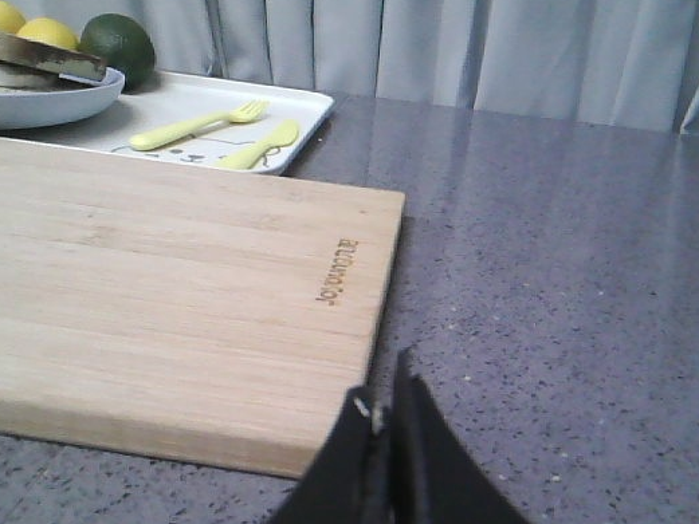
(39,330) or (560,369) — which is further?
(560,369)

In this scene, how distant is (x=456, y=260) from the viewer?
1.240 ft

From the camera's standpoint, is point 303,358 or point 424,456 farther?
point 303,358

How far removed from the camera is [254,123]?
585 mm

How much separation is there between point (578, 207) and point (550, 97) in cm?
28.7

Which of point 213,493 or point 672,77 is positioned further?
point 672,77

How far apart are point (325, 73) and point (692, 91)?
402mm

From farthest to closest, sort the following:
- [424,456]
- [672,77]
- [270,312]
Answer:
[672,77] > [270,312] > [424,456]

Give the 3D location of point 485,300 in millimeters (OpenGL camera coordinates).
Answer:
(70, -20, -338)

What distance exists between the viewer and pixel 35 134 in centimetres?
50.4

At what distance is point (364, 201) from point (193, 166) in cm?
11.6

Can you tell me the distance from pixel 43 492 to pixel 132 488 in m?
0.026

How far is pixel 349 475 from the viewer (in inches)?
3.27

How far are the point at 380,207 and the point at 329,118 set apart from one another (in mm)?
277

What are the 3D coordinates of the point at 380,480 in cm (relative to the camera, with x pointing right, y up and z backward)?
(0.4, -2.8, -8.5)

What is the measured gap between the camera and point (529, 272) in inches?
14.63

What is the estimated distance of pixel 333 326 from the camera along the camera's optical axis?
0.271m

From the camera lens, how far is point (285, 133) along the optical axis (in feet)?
1.839

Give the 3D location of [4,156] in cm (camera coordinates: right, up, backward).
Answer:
(-21.3, 6.6, -42.0)

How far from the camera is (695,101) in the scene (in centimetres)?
69.3

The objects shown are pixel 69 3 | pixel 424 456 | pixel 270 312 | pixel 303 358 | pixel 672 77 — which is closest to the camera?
pixel 424 456

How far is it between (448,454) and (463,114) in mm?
663

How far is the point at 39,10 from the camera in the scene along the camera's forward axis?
0.774 meters
